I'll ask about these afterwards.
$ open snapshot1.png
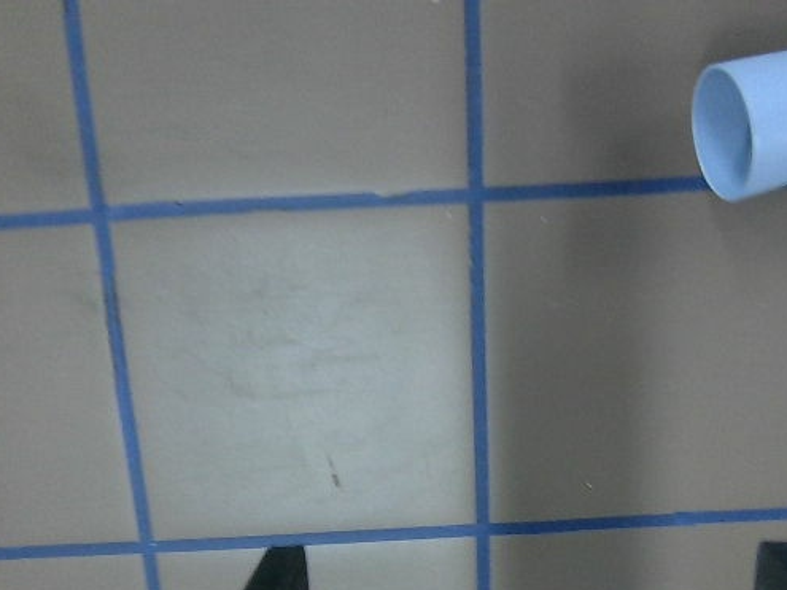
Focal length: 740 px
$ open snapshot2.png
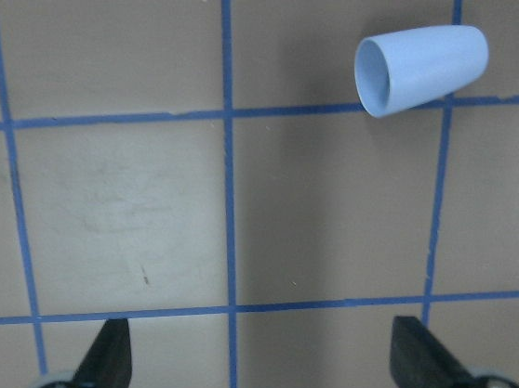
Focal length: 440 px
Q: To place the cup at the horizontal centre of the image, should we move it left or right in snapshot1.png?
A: left
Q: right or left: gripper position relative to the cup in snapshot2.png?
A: left
